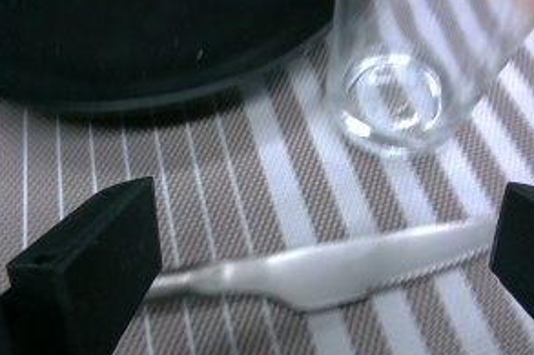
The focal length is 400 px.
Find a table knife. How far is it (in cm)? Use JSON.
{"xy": [332, 268], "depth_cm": 13.2}
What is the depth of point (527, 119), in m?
0.168
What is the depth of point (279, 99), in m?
0.169
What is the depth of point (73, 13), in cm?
17.8
